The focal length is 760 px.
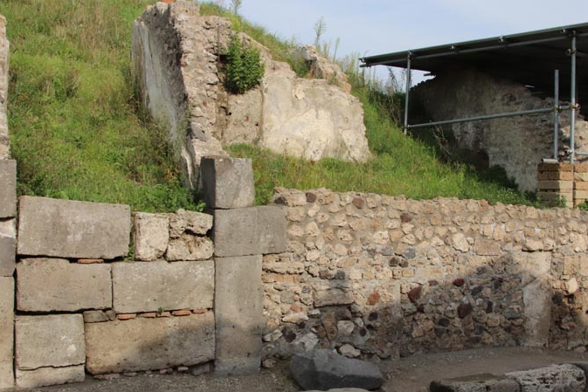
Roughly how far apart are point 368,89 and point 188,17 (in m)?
5.09

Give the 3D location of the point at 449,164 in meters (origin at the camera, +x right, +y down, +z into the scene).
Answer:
(2.41, -0.49, 11.71)

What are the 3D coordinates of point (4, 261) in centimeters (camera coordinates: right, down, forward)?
(-237, 54, 626)

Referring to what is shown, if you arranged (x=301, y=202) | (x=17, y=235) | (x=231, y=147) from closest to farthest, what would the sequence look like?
(x=17, y=235)
(x=301, y=202)
(x=231, y=147)

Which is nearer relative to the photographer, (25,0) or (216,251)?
(216,251)

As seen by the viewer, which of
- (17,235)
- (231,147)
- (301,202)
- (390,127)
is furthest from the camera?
(390,127)

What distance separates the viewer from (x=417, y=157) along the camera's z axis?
11.6 meters

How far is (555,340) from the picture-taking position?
962cm

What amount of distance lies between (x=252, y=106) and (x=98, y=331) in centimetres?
438

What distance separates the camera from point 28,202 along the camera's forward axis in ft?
20.9

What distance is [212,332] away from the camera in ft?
23.4

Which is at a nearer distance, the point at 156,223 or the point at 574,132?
the point at 156,223

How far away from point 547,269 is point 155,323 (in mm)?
5148

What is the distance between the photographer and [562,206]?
1045cm

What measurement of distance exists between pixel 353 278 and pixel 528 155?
16.9ft

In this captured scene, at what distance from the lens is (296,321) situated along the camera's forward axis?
7.55 m

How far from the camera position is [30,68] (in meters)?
9.95

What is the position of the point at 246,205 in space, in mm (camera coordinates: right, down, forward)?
(-459, 94, 7418)

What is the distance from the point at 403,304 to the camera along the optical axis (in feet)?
26.9

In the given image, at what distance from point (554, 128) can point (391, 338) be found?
497 centimetres

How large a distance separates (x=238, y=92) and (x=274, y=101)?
0.60 metres

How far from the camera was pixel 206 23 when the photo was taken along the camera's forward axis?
31.5 feet
